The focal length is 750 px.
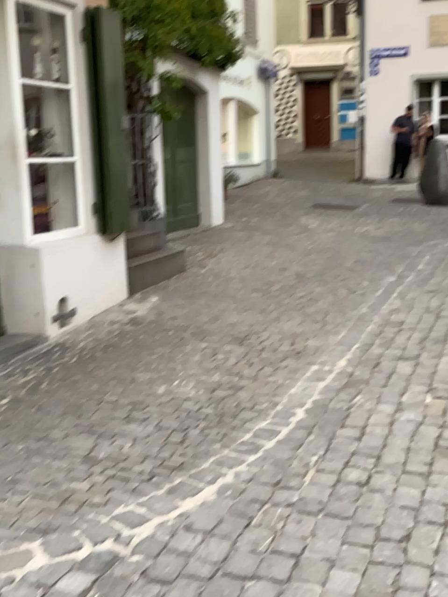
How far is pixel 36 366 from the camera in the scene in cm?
474

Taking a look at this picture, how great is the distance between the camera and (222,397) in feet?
13.8

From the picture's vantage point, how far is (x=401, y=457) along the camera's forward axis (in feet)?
11.1

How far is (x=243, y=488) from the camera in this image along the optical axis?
312cm

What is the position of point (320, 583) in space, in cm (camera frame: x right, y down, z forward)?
(31, 93, 245)

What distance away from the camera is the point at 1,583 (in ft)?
8.21

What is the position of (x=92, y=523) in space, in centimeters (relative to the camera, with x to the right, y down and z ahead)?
(-50, 85, 286)

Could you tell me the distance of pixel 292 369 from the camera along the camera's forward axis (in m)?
4.70

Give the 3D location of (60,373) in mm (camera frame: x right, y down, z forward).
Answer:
(-990, 453, 4619)

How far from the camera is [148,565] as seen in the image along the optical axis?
2579mm

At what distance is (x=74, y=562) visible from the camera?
2610 mm

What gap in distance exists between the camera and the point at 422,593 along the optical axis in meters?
2.36
